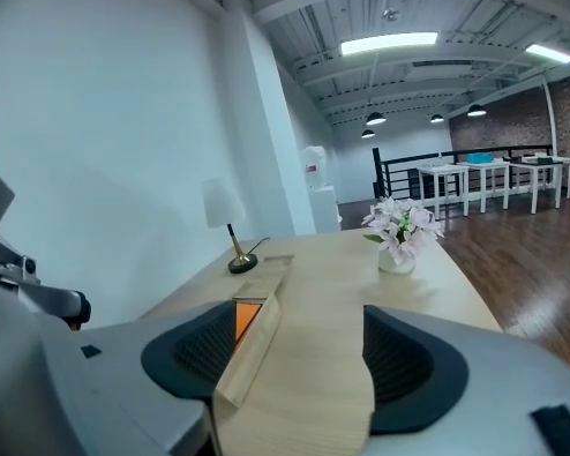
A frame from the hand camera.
Query: What's the range from the camera to pixel (387, 88)?
Result: 118.0 in
Query: the depth at the point @ (244, 318)?
Result: 13.2 in
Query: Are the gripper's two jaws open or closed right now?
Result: Open
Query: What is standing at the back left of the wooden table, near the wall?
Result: A small table lamp
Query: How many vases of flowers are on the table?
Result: One
Query: Which is the more distant of pixel (223, 169) and pixel (222, 315)?
Result: Pixel (223, 169)
Query: Is pixel (349, 82) at less than 70 in from the camera?
Result: No
